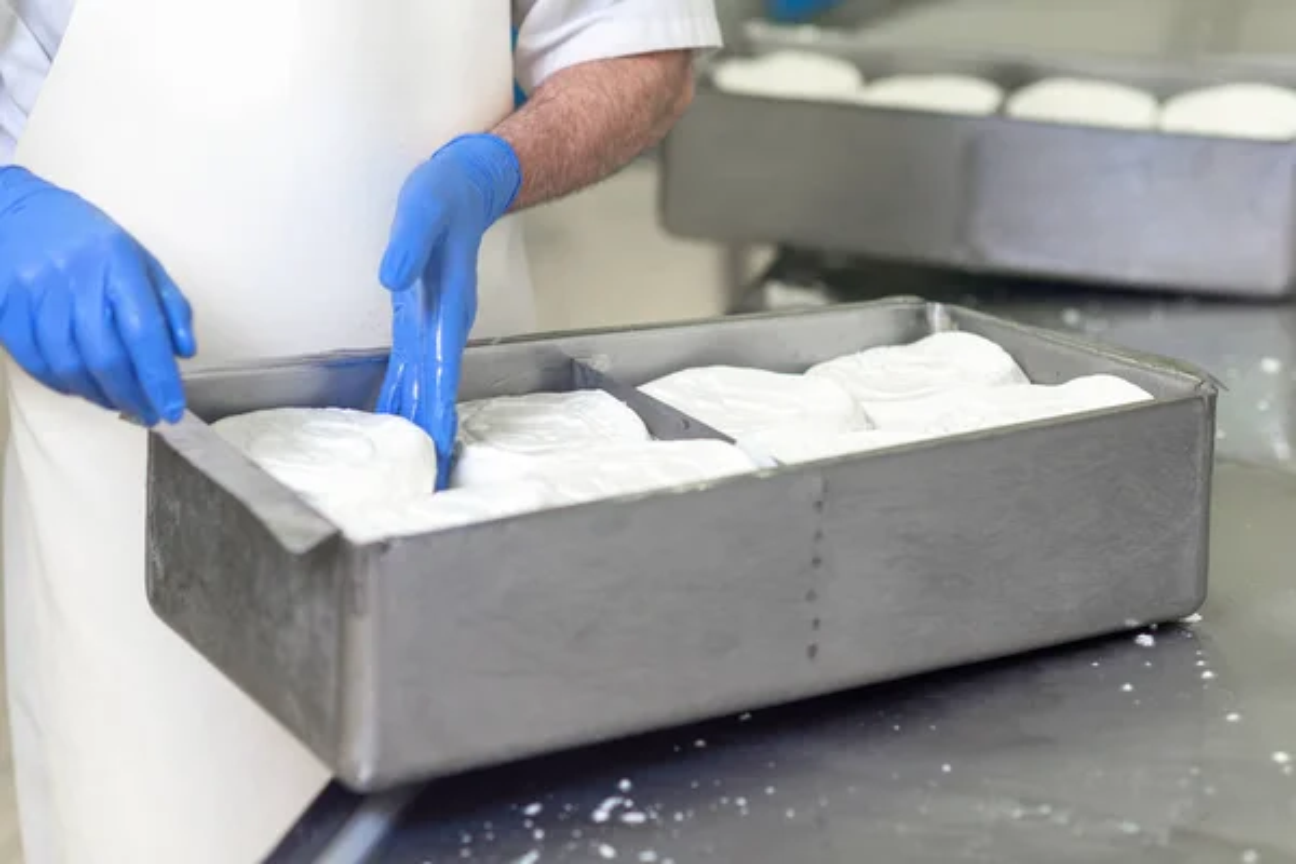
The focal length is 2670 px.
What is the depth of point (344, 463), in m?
1.523
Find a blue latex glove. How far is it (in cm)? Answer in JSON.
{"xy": [439, 277], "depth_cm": 167.3}
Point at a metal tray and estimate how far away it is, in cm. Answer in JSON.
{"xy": [675, 558], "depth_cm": 142.9}
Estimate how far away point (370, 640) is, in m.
1.356
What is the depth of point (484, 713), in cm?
139.1
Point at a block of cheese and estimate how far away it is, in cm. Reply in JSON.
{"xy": [1003, 405], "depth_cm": 168.0}
